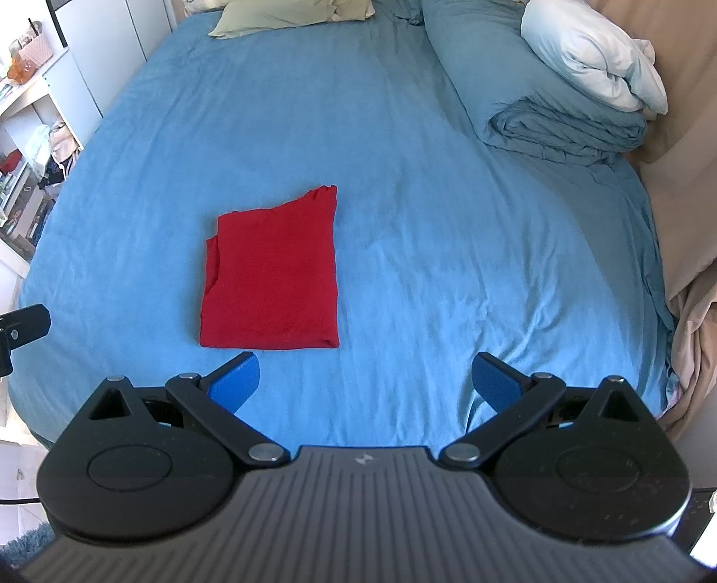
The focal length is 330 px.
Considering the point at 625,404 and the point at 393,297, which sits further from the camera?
the point at 393,297

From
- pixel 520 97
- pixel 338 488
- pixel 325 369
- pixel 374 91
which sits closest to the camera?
pixel 338 488

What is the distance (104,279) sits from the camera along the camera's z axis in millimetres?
502

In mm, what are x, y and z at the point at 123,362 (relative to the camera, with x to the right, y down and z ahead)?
(-383, 132, 421)

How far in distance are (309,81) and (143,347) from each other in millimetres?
808

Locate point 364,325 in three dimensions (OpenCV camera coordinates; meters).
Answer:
(0.003, 0.063, 0.467)

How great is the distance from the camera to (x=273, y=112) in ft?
2.45

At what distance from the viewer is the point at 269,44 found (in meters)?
0.98

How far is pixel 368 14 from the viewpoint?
3.371 feet

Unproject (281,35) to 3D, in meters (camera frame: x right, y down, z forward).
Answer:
(-0.322, -0.973, 1.029)

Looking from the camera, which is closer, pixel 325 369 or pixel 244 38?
pixel 325 369

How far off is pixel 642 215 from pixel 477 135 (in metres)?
0.50

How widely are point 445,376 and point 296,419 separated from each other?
207 mm

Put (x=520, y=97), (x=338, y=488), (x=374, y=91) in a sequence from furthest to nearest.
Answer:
1. (x=374, y=91)
2. (x=520, y=97)
3. (x=338, y=488)

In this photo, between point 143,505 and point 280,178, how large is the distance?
0.66 m

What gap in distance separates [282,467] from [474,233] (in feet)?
1.90

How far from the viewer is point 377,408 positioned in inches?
16.13

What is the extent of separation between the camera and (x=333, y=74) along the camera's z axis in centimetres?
85.6

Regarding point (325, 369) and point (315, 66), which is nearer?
point (325, 369)

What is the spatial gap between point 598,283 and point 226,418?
69.3 centimetres

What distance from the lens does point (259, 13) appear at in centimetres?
98.1

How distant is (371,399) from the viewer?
415 millimetres

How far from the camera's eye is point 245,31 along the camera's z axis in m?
1.00
